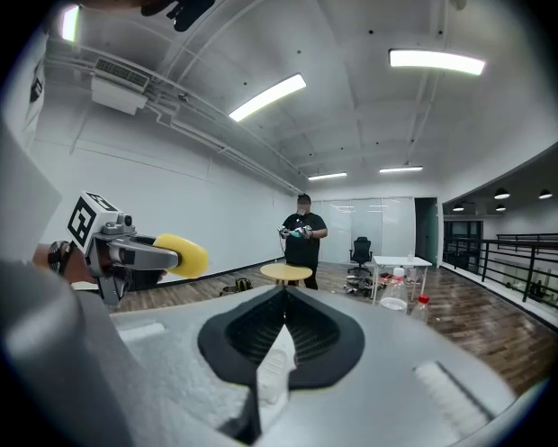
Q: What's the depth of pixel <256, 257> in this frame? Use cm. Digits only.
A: 395.3
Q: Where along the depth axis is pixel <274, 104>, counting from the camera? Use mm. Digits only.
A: 2272
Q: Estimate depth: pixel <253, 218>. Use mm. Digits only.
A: 3849
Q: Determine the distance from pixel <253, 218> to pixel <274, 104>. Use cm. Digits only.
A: 288.2
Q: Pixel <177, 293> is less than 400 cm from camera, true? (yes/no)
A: Yes.
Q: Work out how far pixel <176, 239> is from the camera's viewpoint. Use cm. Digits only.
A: 17.2
